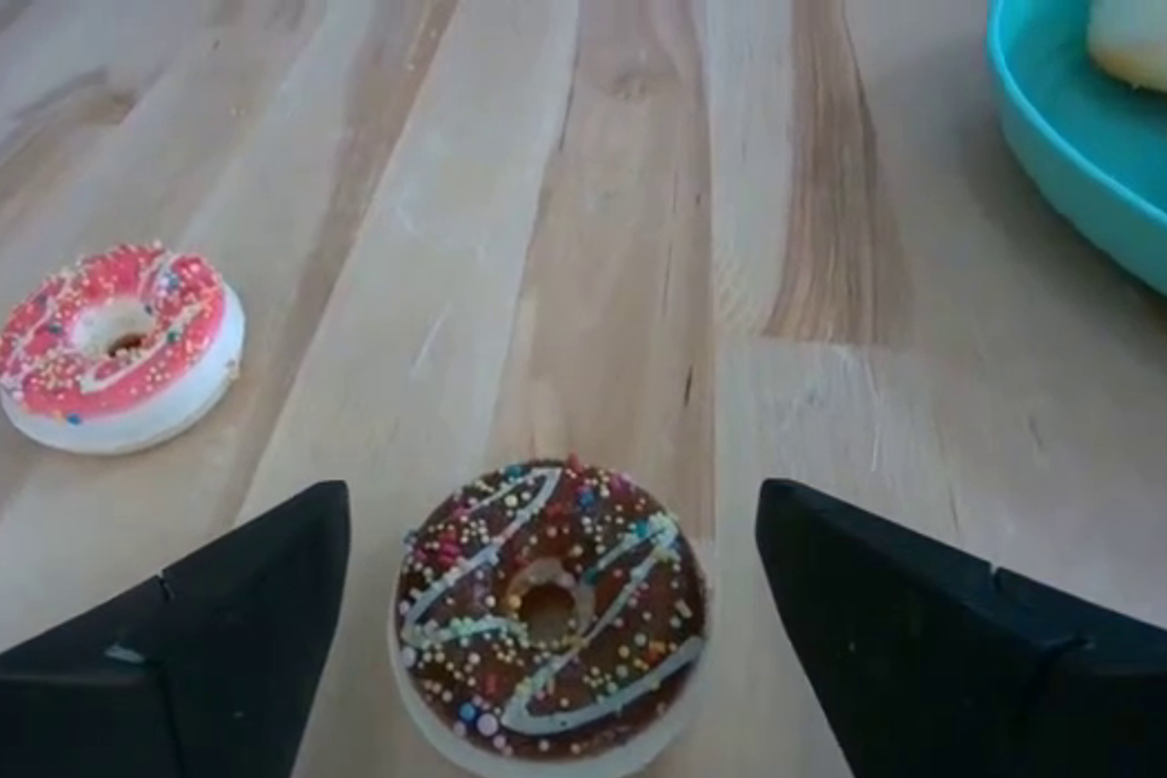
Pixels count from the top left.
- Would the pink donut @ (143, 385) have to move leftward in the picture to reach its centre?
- no
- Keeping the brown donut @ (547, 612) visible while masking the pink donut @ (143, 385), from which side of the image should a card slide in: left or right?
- left
